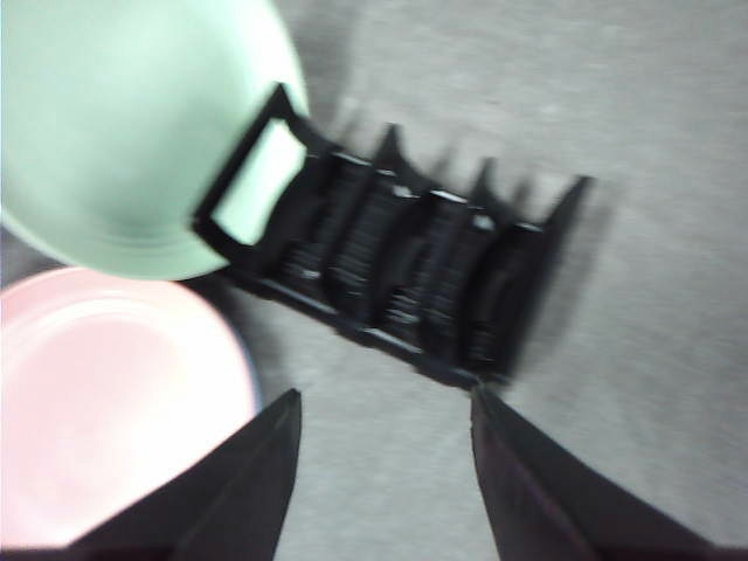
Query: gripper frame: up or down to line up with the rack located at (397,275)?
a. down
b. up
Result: a. down
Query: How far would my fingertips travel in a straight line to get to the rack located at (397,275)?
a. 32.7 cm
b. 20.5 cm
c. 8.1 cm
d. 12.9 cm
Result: b. 20.5 cm
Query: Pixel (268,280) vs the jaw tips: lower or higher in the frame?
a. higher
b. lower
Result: a. higher
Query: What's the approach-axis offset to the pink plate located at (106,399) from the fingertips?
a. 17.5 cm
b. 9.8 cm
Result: a. 17.5 cm
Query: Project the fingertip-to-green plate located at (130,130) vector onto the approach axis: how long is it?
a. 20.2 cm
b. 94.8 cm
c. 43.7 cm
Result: a. 20.2 cm
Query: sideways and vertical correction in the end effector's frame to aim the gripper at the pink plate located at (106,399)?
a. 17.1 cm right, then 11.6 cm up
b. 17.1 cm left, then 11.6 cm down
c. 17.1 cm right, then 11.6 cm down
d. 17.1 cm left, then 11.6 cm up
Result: b. 17.1 cm left, then 11.6 cm down
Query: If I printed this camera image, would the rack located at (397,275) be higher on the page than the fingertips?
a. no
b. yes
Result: b. yes
